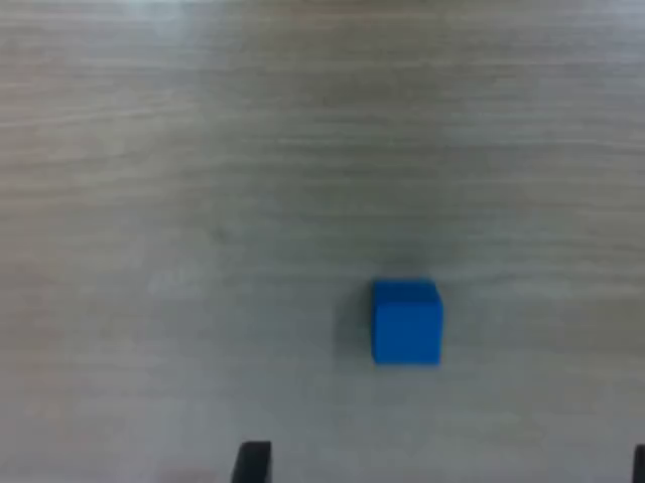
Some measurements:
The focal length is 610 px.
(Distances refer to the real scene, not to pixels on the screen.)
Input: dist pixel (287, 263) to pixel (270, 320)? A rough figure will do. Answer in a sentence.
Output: Measured in 3D, the distance from pixel (287, 263) to pixel (270, 320) is 3 cm.
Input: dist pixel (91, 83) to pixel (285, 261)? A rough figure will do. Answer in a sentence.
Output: Measured in 3D, the distance from pixel (91, 83) to pixel (285, 261) is 10 cm.
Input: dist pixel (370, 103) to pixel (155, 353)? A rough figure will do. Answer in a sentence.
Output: Measured in 3D, the distance from pixel (370, 103) to pixel (155, 353) is 14 cm.
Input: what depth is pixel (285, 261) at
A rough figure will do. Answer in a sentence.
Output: Looking through the camera, pixel (285, 261) is about 26 cm away.
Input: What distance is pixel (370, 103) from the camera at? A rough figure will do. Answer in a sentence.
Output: Pixel (370, 103) has a depth from the camera of 24 cm.
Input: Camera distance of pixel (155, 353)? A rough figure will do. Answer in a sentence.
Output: Pixel (155, 353) is at a depth of 27 cm.
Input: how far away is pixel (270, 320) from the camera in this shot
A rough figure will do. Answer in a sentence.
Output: Measured from the camera, pixel (270, 320) is 27 cm away.
